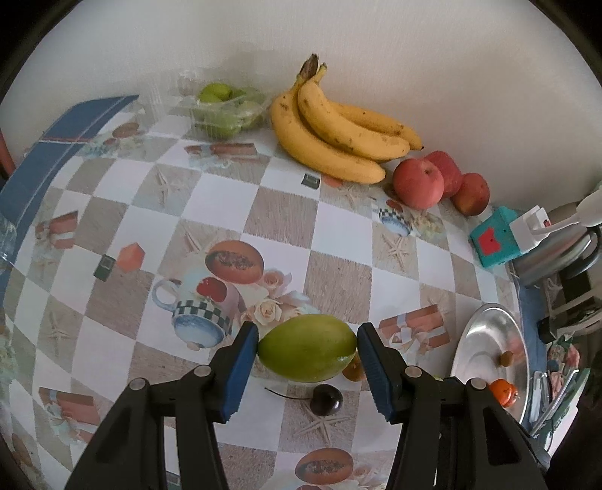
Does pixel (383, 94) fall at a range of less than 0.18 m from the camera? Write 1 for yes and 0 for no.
0

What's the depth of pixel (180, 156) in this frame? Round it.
about 0.23 m

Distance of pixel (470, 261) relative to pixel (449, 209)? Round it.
about 0.10 m

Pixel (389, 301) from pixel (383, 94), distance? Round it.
about 0.31 m

